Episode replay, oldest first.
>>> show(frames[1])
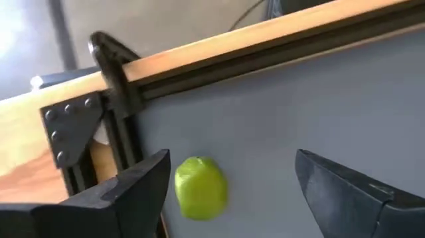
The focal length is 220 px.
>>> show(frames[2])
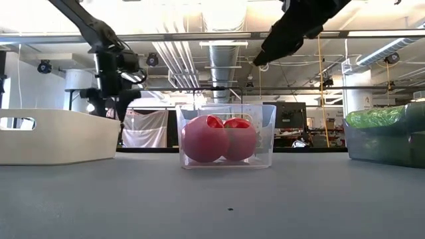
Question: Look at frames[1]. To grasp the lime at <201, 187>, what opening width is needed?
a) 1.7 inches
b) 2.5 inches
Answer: a) 1.7 inches

